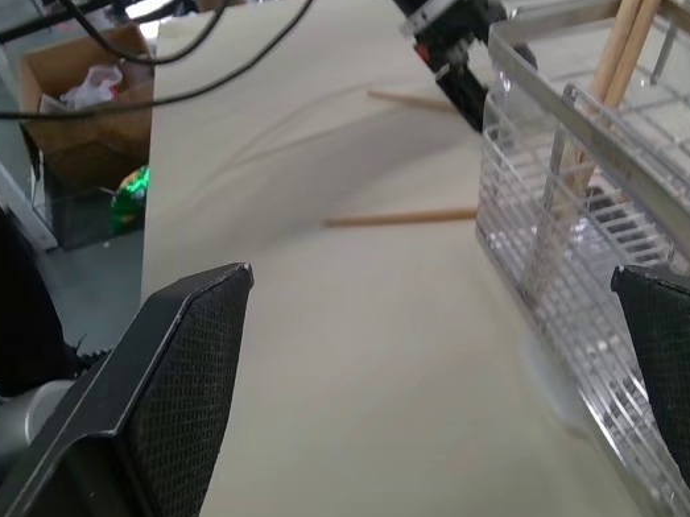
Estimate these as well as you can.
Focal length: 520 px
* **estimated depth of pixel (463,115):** 402 millimeters
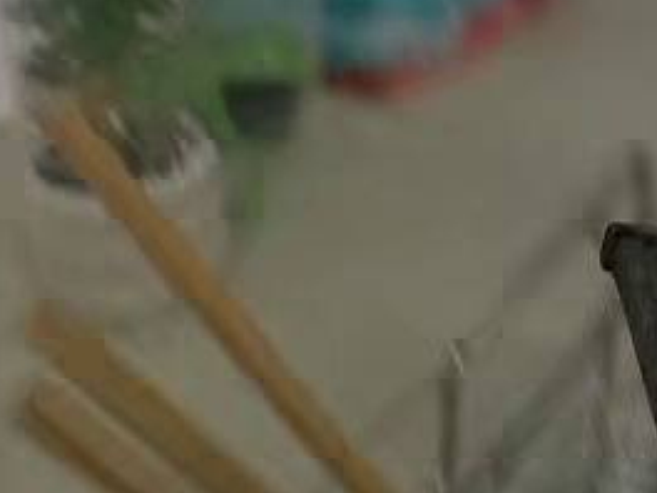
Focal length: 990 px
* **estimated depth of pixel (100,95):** 428 millimeters
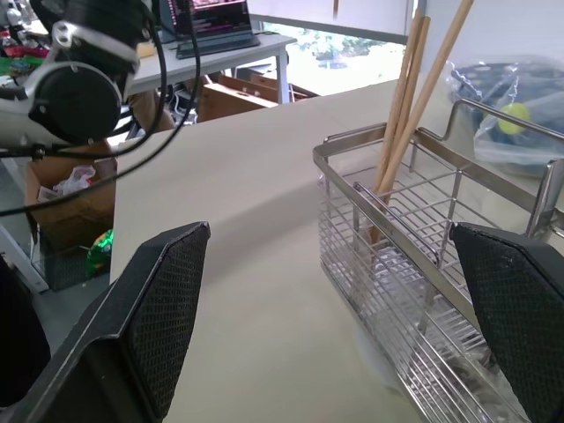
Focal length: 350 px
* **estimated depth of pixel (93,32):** 253 millimeters
